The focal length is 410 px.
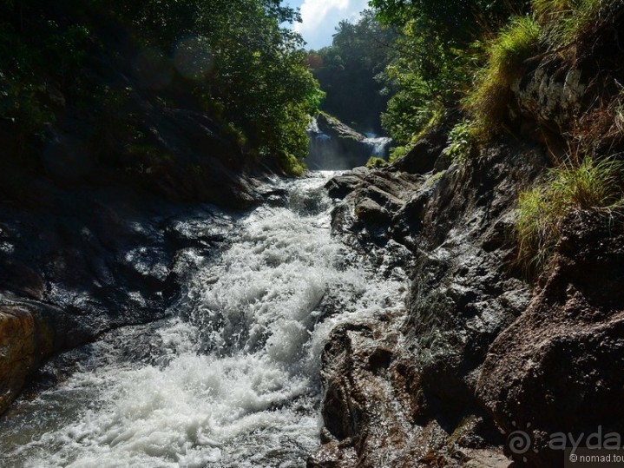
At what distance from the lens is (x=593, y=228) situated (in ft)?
8.59

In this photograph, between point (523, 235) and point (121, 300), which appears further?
point (121, 300)

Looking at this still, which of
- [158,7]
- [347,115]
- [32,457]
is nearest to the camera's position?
[32,457]

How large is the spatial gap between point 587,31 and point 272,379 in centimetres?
514

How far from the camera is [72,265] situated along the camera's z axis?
297 inches

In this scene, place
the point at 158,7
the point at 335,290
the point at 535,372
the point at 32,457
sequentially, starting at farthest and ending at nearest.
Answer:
the point at 158,7 > the point at 335,290 > the point at 32,457 > the point at 535,372

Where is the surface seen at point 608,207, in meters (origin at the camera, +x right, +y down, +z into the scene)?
(1.89, -0.17, 2.59)

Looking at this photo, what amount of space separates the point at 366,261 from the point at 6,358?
5579mm

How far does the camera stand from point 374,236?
8.32 m

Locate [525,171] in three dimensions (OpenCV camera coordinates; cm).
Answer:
(213, -62, 408)

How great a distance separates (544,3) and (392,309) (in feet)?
12.5

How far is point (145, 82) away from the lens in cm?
1389

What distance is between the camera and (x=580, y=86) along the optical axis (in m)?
3.36

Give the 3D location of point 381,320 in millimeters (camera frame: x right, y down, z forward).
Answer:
(889, 1111, 5239)

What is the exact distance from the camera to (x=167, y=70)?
602 inches

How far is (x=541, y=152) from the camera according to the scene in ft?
13.1

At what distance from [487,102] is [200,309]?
5.89 m

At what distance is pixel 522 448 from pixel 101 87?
38.7ft

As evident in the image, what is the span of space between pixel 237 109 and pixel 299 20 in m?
5.43

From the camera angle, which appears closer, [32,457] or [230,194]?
[32,457]

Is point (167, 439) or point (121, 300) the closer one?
point (167, 439)

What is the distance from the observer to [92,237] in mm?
8241

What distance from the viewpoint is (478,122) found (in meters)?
5.00
